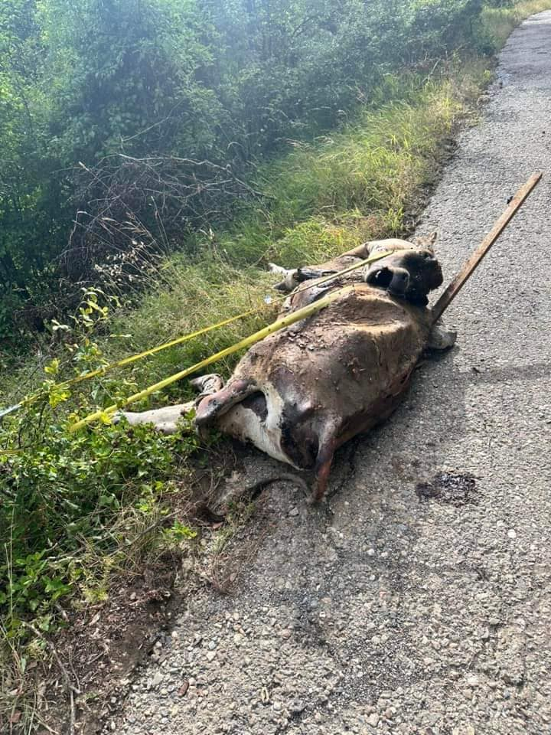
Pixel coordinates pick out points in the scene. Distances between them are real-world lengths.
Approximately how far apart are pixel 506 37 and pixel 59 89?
954 cm

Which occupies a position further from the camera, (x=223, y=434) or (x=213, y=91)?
(x=213, y=91)

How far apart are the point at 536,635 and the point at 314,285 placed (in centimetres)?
226

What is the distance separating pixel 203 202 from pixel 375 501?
5005mm

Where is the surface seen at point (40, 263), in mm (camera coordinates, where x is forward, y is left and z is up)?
(7332, 2965, 1311)

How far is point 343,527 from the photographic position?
2936 mm

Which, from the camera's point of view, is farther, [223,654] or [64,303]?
[64,303]

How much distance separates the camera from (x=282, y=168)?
765cm

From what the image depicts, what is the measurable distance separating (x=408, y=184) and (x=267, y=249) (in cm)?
180

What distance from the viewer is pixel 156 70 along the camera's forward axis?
732 cm

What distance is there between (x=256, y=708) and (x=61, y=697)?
0.79m

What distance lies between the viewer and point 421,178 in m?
6.57

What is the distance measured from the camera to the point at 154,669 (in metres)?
2.45

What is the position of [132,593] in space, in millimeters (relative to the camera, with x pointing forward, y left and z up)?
(2676, 658, -1043)

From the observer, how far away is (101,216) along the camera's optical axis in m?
6.60

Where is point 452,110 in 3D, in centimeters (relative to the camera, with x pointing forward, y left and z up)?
(793, -242, 351)

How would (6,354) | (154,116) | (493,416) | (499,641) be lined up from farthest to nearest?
(154,116) → (6,354) → (493,416) → (499,641)

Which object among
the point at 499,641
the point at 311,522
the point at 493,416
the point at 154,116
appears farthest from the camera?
the point at 154,116

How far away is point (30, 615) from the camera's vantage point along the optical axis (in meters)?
2.57

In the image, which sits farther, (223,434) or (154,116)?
(154,116)

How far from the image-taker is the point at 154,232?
6867 mm

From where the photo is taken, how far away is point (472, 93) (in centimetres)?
863

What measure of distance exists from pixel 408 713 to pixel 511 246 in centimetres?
438
